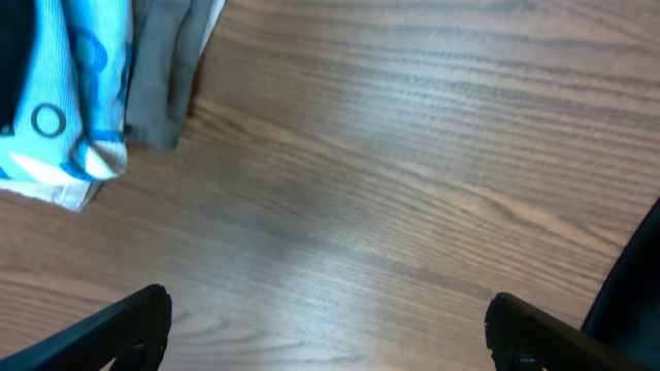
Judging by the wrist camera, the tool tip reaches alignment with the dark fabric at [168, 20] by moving up.
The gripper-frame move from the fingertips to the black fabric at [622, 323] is 22.9 centimeters right, 13.9 centimeters down and 11.7 centimeters forward.
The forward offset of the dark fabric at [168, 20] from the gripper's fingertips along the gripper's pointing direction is 11.0 centimeters.
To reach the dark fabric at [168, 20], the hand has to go left.
